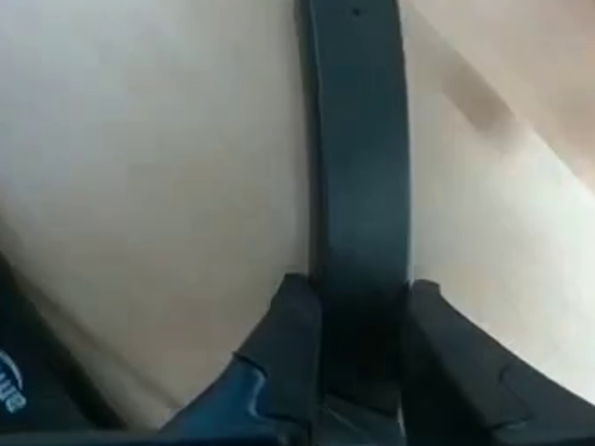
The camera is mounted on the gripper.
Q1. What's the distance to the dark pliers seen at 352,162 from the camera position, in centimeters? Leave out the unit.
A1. 9.5

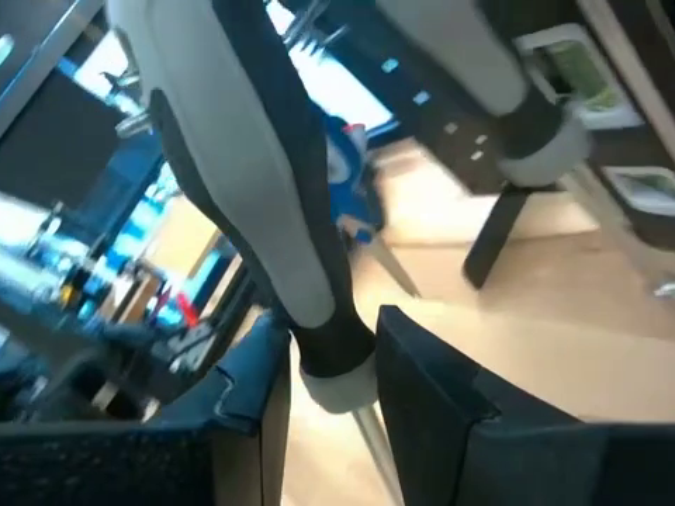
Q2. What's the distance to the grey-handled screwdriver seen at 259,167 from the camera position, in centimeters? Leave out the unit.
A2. 7.7

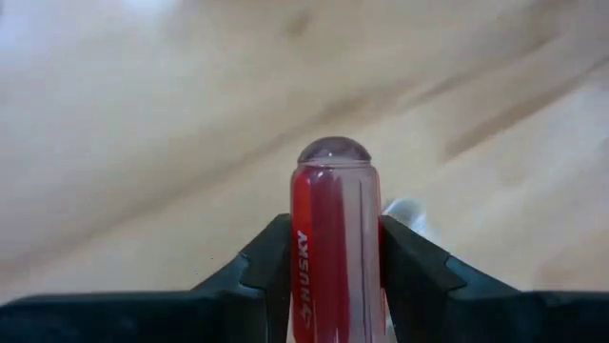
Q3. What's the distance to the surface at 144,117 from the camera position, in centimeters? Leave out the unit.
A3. 16.7

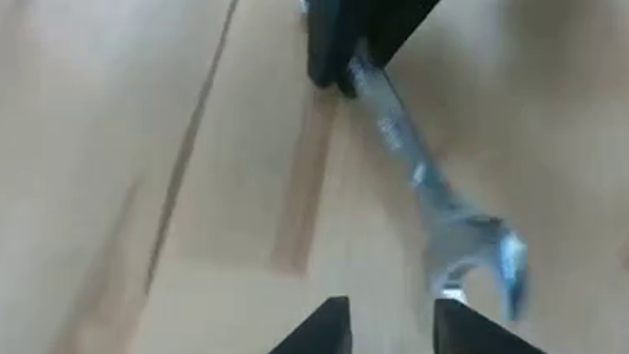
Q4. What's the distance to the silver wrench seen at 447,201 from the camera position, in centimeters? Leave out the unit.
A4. 15.4

